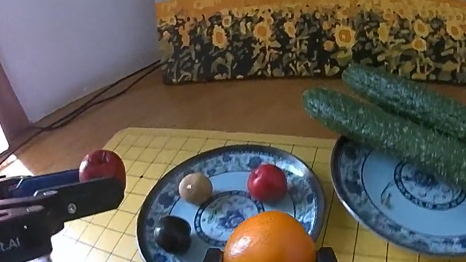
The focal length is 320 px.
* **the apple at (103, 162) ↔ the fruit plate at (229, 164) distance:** 0.134 m.
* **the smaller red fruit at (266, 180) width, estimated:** 0.030 m.
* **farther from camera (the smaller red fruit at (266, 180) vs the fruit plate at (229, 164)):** The fruit plate.
